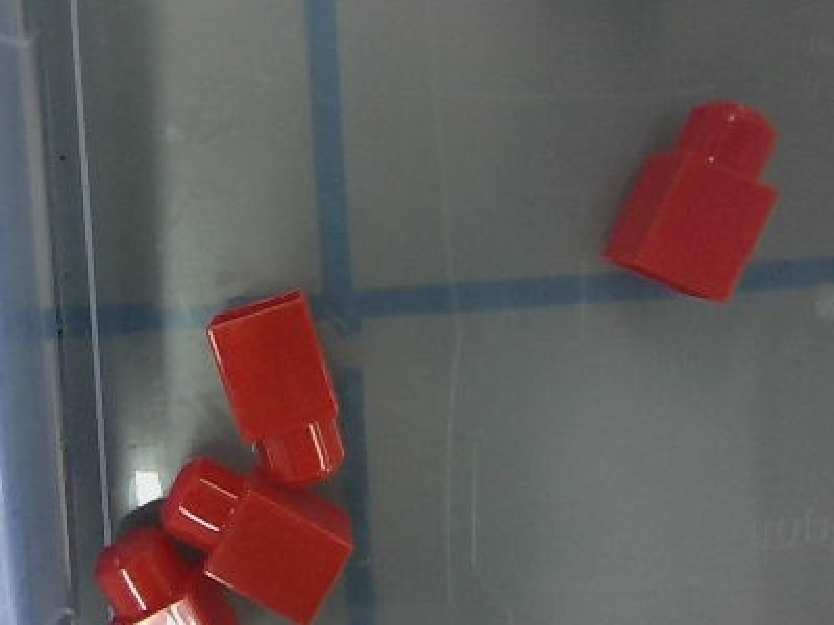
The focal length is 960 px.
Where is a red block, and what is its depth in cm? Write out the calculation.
Pixel: (689, 230)
Endpoints: (663, 283), (745, 107)
Apparent size = √((745 - 663)² + (283 - 107)²) = 194 px
Physical size ≈ 5.9 cm
Depth = focal length · physical size / apparent size = 960 · 5.9 / 194 = 29.2 cm
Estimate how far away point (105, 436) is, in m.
0.339
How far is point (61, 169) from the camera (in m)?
0.330
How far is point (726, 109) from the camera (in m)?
0.302
